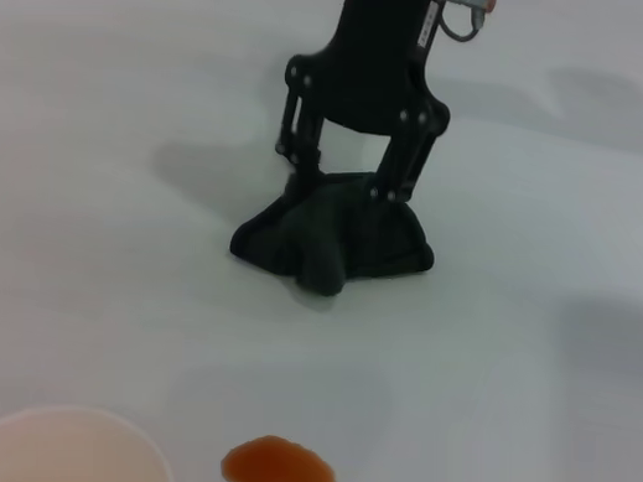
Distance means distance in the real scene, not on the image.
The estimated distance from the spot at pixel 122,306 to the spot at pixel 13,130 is 7.0 inches.
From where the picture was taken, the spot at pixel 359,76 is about 14.2 inches away.
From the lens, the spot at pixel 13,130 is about 19.4 inches away.
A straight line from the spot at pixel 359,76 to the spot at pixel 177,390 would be 6.7 inches long.
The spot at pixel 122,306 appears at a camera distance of 15.2 inches.
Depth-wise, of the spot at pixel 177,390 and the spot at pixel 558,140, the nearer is the spot at pixel 177,390.
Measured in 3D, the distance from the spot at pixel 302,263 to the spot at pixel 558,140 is 10.2 inches.
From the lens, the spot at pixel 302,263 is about 15.8 inches away.
